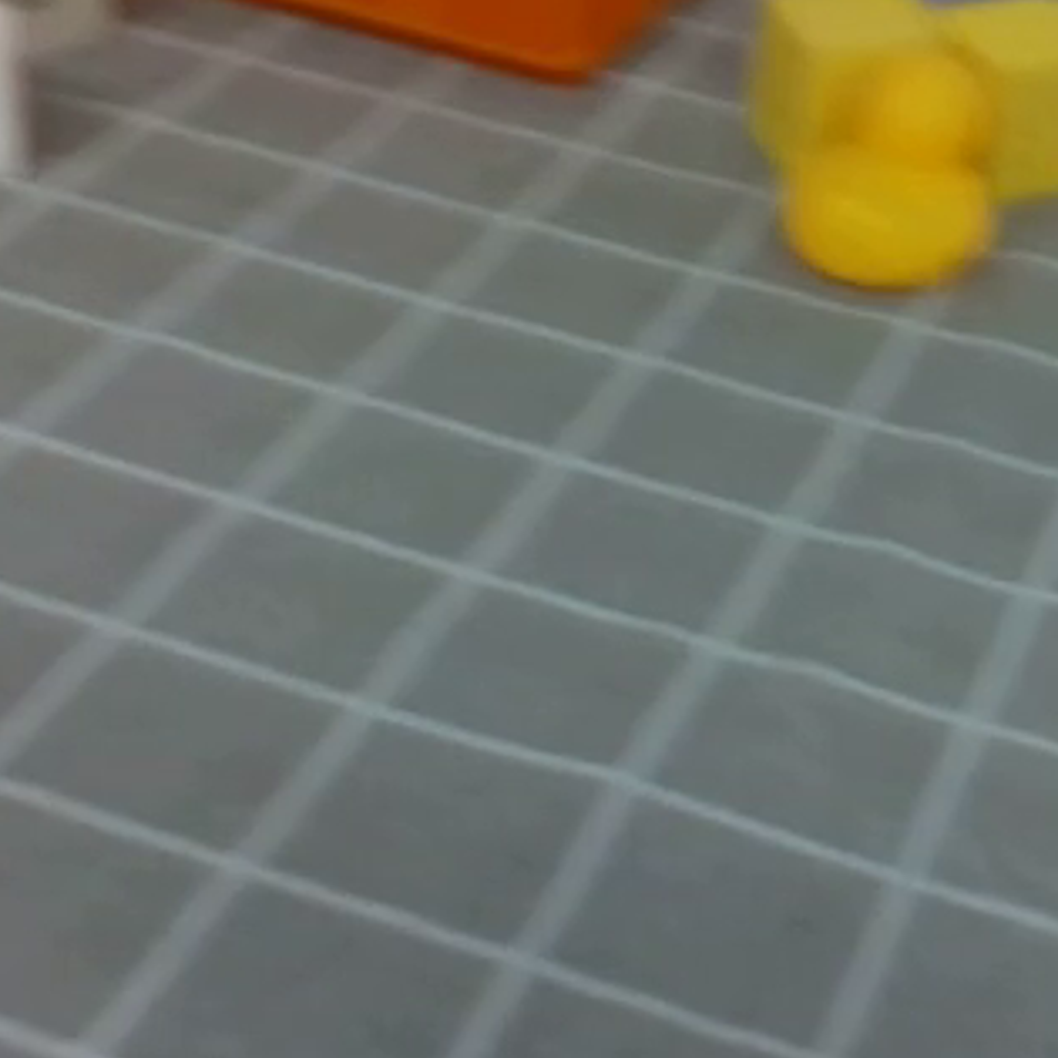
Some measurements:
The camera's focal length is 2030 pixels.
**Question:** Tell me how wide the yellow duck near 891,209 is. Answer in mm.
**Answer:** Approximately 44 mm.

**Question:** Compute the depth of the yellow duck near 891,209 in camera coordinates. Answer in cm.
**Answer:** Approximately 46.8 cm.

